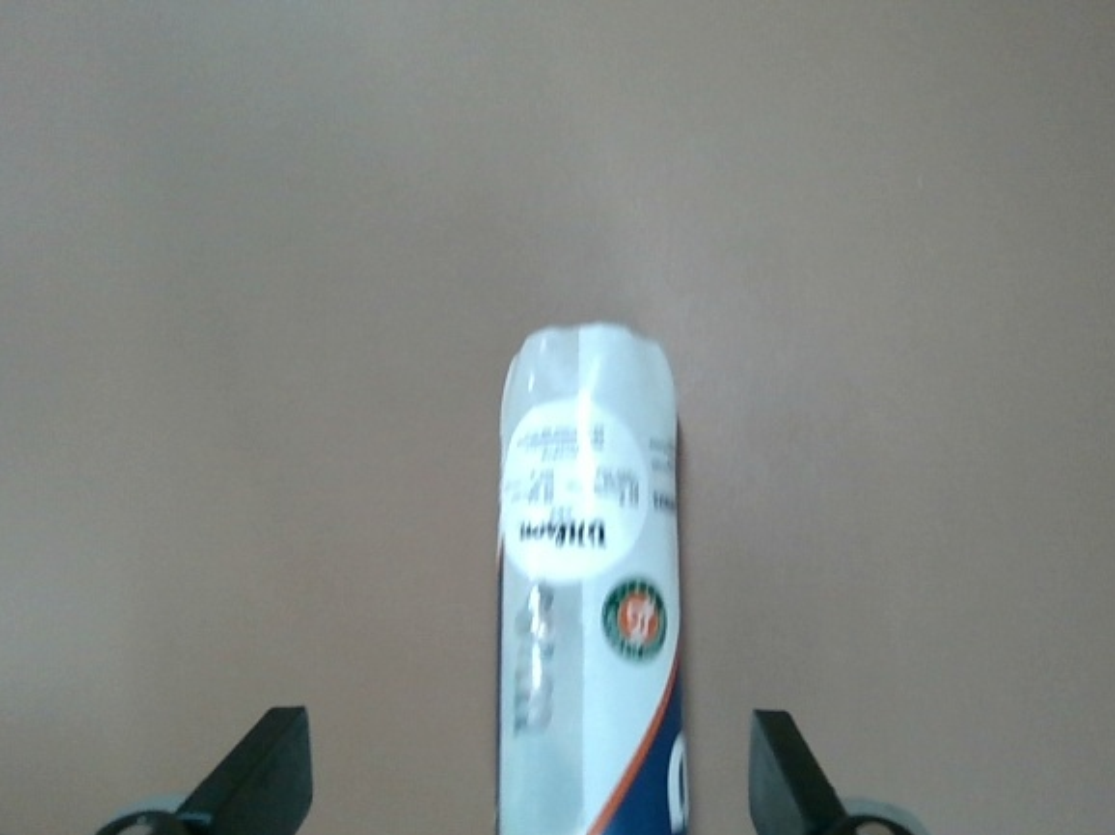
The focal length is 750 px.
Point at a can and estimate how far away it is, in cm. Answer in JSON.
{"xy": [591, 834], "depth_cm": 26.1}
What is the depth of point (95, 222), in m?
0.46
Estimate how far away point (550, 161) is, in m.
0.40
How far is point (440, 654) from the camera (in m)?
0.36
